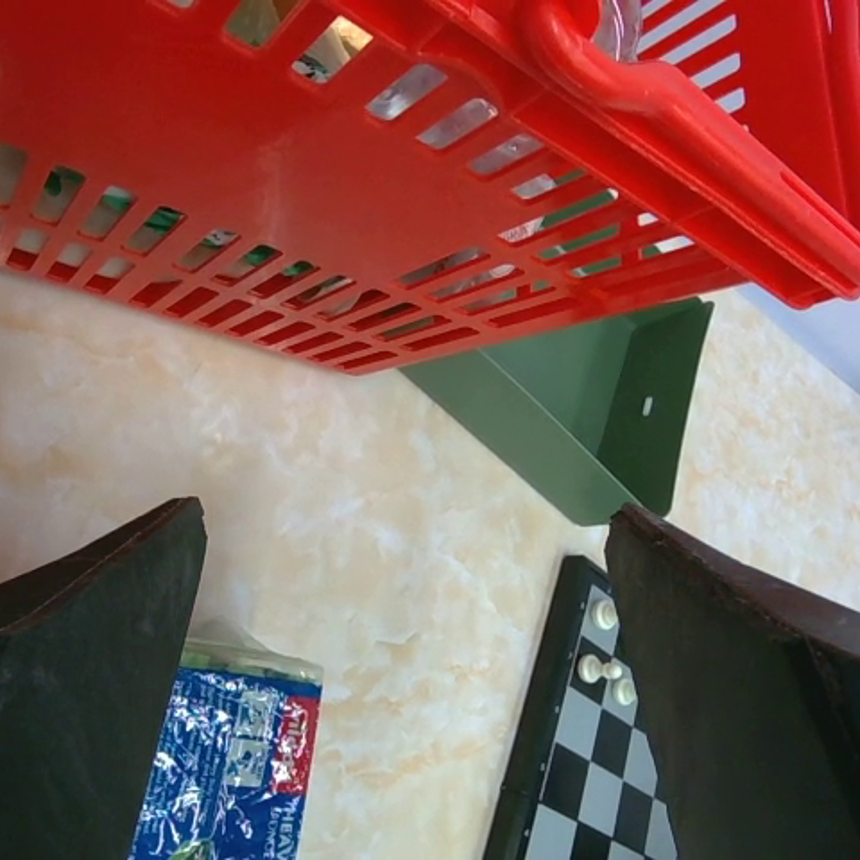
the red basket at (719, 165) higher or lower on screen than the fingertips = Higher.
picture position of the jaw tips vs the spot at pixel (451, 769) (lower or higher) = Higher.
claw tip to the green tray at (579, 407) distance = 362 millimeters.
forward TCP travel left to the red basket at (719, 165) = 56 millimeters.
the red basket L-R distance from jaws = Right by 66 millimeters.
